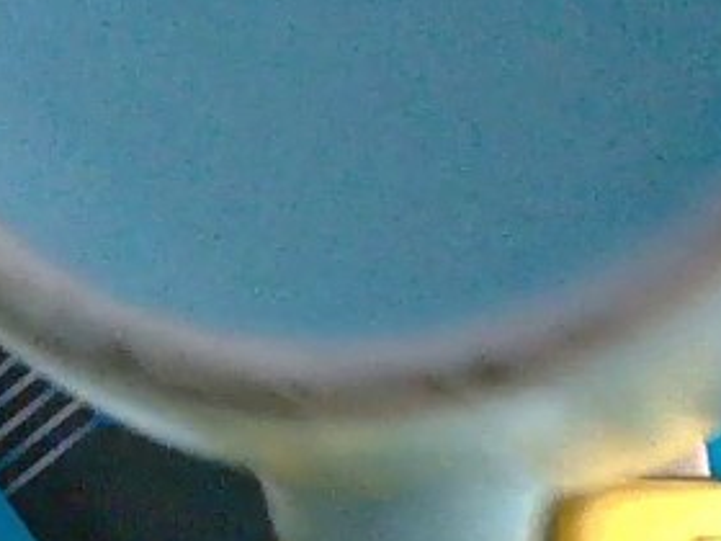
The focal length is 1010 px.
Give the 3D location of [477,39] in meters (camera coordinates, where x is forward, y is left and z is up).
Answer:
(0.056, -0.007, 0.013)

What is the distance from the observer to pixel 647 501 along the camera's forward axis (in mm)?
111

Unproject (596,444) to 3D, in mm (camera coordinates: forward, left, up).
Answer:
(65, -15, -11)

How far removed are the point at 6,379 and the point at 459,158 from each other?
30.73 inches

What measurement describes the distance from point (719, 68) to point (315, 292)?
25mm

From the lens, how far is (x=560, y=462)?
0.07 m

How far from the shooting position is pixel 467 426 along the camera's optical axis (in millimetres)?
56

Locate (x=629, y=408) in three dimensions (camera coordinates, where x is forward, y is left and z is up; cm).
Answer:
(6.0, -1.7, -0.8)

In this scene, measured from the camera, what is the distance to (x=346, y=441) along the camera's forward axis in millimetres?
57

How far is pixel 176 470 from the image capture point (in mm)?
757

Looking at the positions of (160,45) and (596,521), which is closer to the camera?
(160,45)

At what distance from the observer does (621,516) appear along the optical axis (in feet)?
0.35

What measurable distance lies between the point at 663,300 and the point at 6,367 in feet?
2.58

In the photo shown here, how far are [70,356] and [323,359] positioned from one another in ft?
0.04

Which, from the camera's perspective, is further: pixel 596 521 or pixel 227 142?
pixel 596 521

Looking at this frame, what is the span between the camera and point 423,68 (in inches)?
2.20

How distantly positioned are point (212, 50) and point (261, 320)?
1.6 cm

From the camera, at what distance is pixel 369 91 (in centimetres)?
5.6

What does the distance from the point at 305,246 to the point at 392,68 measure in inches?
0.43

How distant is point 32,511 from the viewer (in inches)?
30.61
